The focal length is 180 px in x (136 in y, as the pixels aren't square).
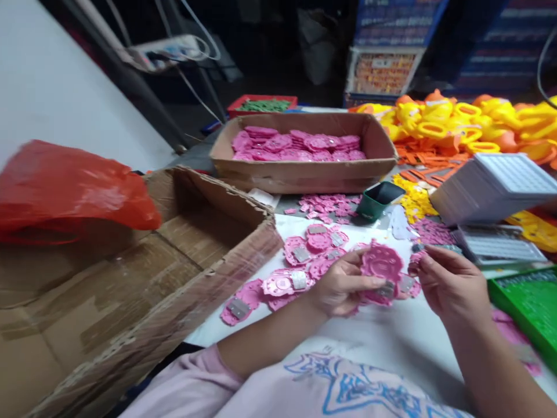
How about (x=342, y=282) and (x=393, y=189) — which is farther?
(x=393, y=189)

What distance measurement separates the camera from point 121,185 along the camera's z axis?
1.182ft

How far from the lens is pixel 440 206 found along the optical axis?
39.4cm

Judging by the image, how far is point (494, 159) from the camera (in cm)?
28.9

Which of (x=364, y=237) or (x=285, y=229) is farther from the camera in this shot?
(x=285, y=229)

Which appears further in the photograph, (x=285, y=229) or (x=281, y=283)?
(x=285, y=229)

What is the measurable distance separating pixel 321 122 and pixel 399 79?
164.9 centimetres

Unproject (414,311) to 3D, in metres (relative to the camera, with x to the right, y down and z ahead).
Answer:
(0.240, 0.240, 0.290)

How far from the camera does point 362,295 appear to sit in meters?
0.234

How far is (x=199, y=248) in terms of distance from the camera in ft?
1.478

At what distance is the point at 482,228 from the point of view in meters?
0.330

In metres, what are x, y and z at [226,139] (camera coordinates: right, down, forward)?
(-0.132, -0.244, 0.522)

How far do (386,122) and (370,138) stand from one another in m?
0.252

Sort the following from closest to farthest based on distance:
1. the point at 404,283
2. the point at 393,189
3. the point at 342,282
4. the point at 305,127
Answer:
1. the point at 342,282
2. the point at 404,283
3. the point at 393,189
4. the point at 305,127

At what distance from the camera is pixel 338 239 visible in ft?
1.286

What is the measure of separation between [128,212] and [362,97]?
2.142 m

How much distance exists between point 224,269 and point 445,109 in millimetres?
833

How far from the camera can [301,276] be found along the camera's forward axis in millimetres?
349

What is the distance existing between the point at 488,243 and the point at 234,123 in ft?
2.435

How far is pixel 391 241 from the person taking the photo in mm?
379

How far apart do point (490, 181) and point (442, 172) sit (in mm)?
270

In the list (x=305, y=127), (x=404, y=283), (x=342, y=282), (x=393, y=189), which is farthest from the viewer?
(x=305, y=127)

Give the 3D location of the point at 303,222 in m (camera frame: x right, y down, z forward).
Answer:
(0.065, 0.046, 0.451)
